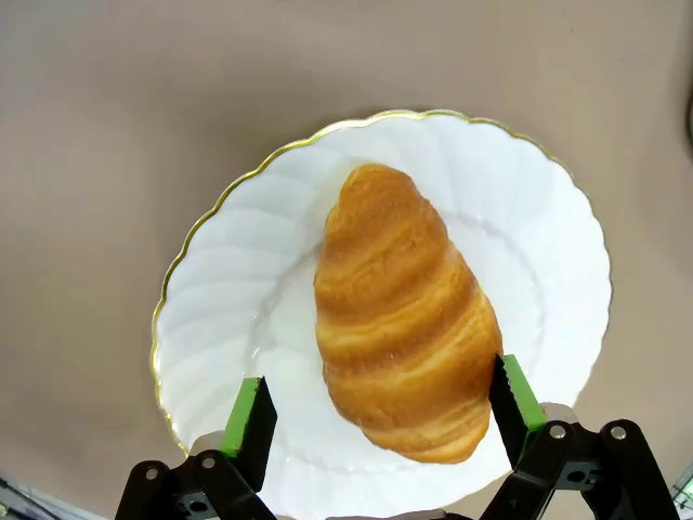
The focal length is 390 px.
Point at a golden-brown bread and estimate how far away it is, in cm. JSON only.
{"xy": [400, 314], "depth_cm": 12.8}
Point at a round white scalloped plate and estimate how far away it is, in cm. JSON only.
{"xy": [227, 281], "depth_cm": 14.5}
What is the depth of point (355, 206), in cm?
12.5
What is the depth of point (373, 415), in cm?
13.7
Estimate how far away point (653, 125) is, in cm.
16.1
